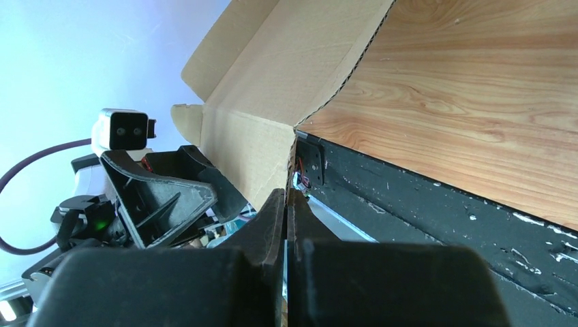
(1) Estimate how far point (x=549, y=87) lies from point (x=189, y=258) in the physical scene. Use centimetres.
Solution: 25
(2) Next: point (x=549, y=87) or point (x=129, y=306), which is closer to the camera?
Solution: point (x=129, y=306)
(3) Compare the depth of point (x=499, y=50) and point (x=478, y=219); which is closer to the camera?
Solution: point (x=499, y=50)
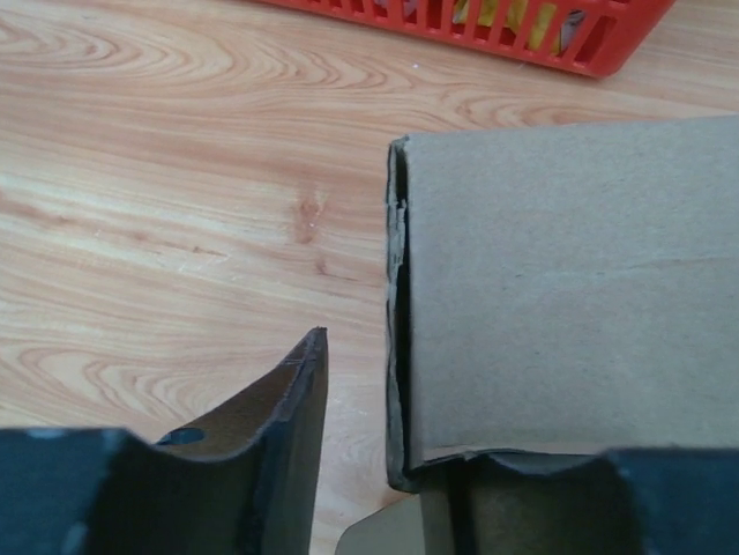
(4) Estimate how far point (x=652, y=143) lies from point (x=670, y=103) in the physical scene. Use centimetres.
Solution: 26
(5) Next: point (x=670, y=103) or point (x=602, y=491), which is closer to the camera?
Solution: point (x=602, y=491)
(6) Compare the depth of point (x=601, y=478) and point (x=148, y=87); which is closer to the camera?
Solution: point (x=601, y=478)
